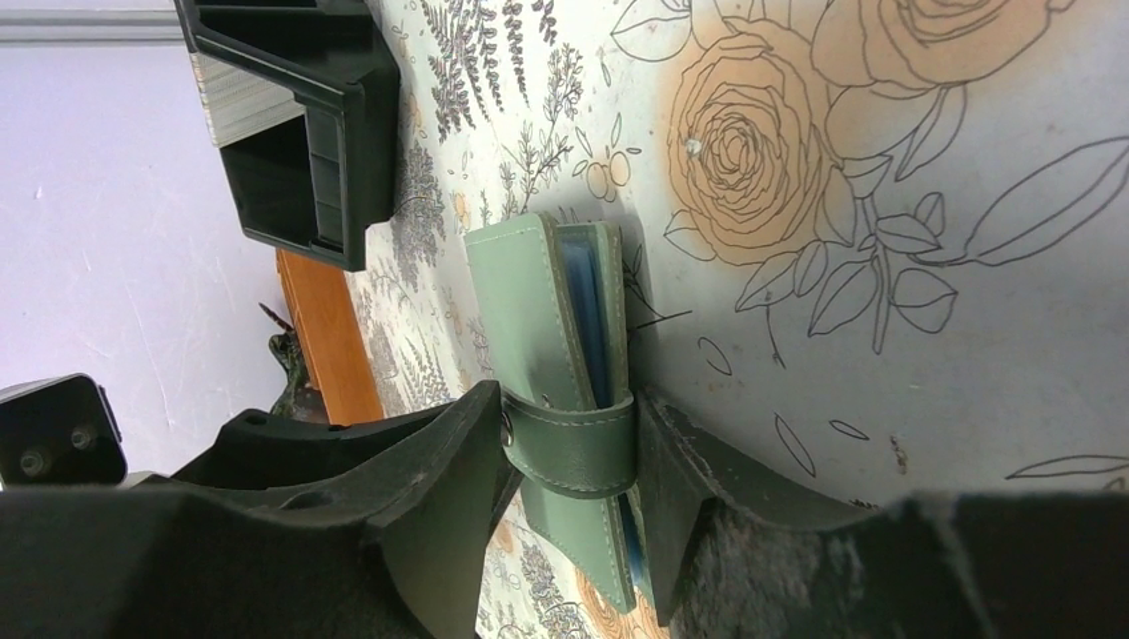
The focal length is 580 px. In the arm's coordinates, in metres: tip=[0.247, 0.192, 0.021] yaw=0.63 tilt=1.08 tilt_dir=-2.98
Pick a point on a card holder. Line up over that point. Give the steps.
Card holder: at (546, 265)
Where the gripper would land: (566, 396)
Offset right in the image ≈ -0.007 m
Offset up in the image ≈ 0.034 m
Image right, in the arm's axes = (cos(yaw), sin(yaw)) = (cos(0.63), sin(0.63)) = (0.808, 0.589)
Image up, in the arm's axes = (-sin(yaw), cos(yaw)) = (-0.589, 0.808)
Move = offset right * image right + offset up * image up = -0.007 * (0.808, 0.589) + 0.034 * (-0.589, 0.808) = (-0.026, 0.023) m
New position = tip + move = (0.247, 0.192) + (-0.026, 0.023) = (0.221, 0.215) m
Distance to move = sqrt((-0.026)^2 + 0.023^2) = 0.035 m
Lined up before moving (within 0.02 m)? 0.035 >= 0.02, so no
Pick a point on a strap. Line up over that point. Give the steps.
Strap: at (570, 451)
Where the gripper would land: (566, 396)
Offset right in the image ≈ 0.010 m
Offset up in the image ≈ -0.008 m
Image right, in the arm's axes = (cos(yaw), sin(yaw)) = (cos(0.63), sin(0.63)) = (0.808, 0.589)
Image up, in the arm's axes = (-sin(yaw), cos(yaw)) = (-0.589, 0.808)
Move = offset right * image right + offset up * image up = 0.010 * (0.808, 0.589) + (-0.008) * (-0.589, 0.808) = (0.013, -0.001) m
New position = tip + move = (0.247, 0.192) + (0.013, -0.001) = (0.260, 0.191) m
Distance to move = sqrt(0.013^2 + (-0.001)^2) = 0.013 m
Lined up before moving (within 0.02 m)? 0.013 < 0.02, so yes
